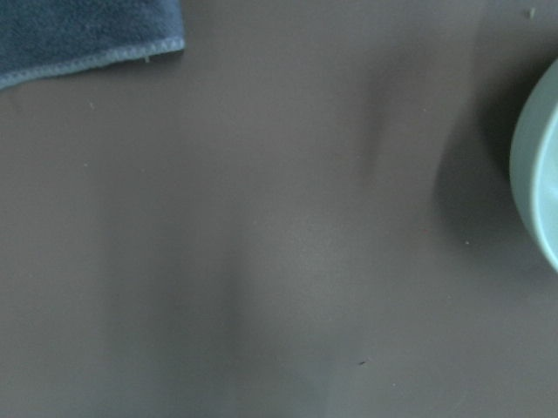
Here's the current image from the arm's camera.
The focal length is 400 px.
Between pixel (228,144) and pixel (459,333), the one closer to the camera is pixel (228,144).
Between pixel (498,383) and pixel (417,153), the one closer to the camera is pixel (417,153).
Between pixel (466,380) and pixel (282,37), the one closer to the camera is pixel (282,37).
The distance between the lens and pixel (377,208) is 22 cm.
